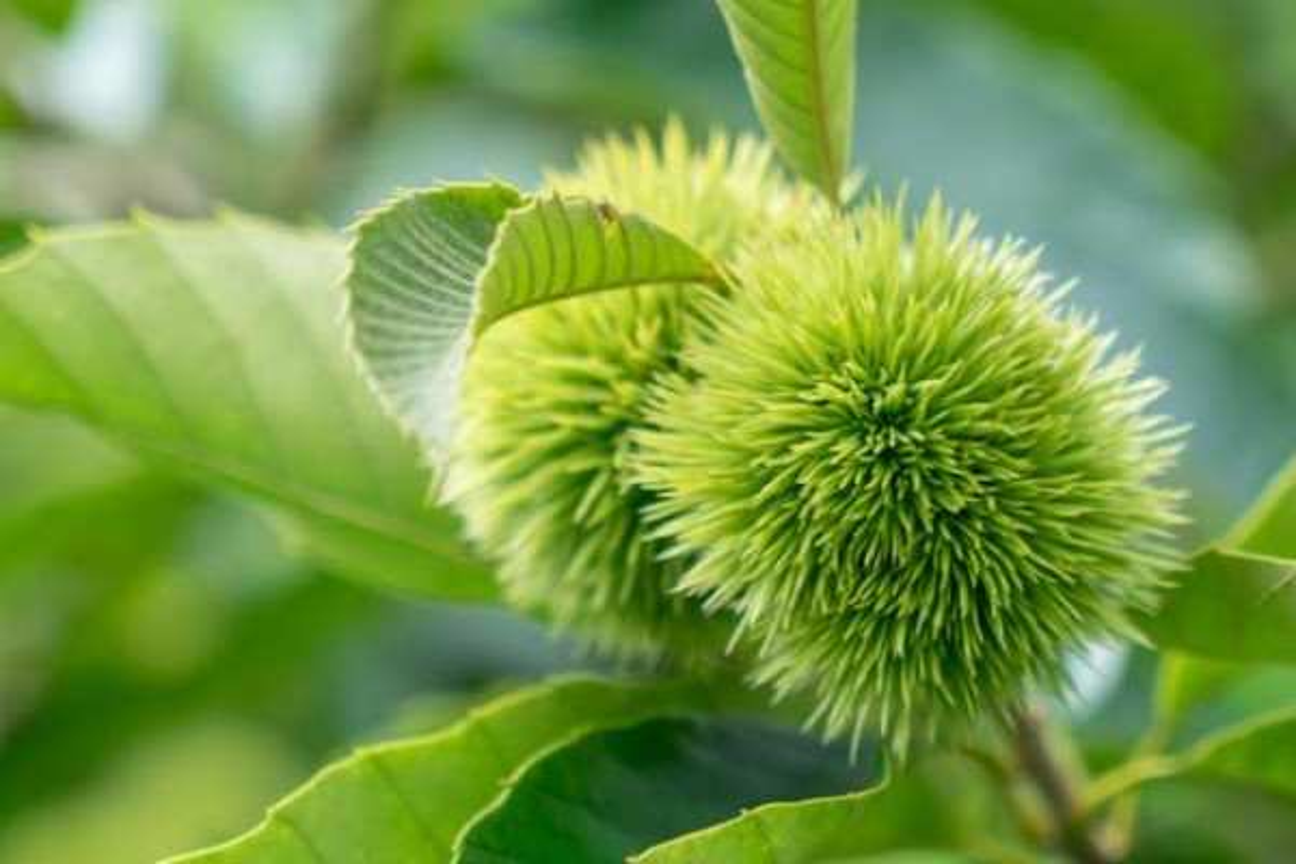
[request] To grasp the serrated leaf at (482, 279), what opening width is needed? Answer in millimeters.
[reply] 34 millimeters
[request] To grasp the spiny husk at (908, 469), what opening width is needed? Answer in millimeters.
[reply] 62 millimeters
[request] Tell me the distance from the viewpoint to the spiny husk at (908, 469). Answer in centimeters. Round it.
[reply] 34 centimeters
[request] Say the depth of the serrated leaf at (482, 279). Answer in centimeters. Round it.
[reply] 31 centimeters
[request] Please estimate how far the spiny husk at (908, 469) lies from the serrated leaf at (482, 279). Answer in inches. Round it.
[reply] 2 inches
